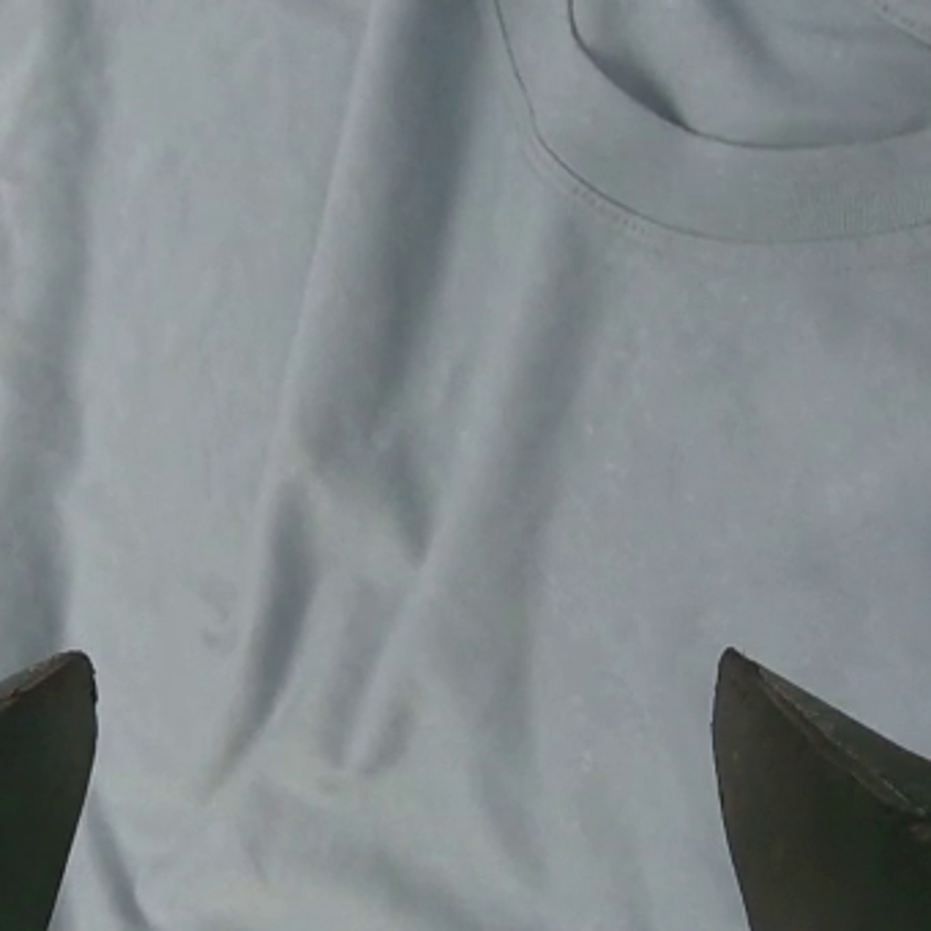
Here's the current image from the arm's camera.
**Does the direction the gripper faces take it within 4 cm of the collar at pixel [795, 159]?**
no

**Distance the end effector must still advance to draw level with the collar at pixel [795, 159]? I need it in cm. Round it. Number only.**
15

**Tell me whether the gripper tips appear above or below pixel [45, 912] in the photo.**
above

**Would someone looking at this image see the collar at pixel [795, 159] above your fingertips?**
yes

